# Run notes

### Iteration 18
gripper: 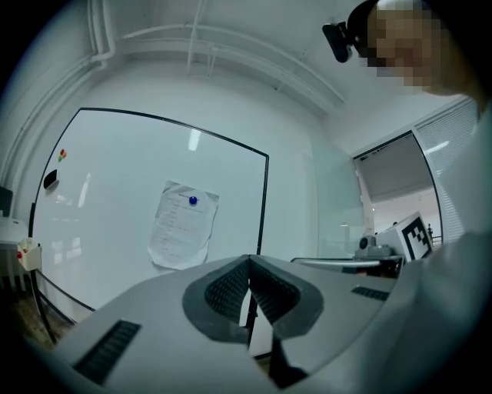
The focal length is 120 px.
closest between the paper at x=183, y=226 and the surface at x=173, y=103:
the paper at x=183, y=226
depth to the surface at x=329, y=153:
39.9in
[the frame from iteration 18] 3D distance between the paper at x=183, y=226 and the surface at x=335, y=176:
49.7in
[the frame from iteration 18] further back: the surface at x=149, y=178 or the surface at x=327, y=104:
the surface at x=327, y=104

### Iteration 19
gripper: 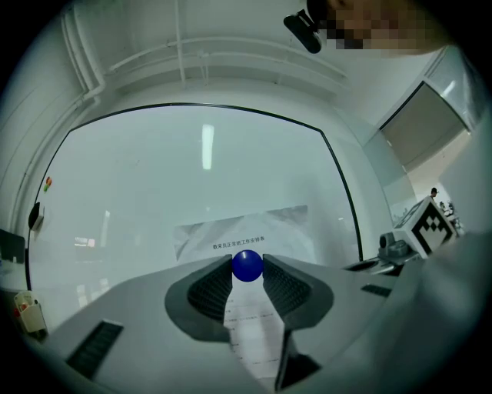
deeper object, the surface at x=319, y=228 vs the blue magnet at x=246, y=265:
the surface at x=319, y=228
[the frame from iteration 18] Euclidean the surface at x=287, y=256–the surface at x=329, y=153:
42.6in
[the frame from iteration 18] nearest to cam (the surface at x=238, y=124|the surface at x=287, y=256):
the surface at x=287, y=256
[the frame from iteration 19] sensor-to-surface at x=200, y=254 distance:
6.3in
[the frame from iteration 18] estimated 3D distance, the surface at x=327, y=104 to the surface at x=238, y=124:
69.9in
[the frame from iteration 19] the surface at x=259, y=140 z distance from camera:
10.9in
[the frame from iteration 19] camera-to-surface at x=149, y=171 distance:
7.4in
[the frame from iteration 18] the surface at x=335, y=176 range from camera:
37.5in
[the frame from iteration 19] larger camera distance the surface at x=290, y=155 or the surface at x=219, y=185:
the surface at x=290, y=155
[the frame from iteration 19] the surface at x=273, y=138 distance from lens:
11.6in
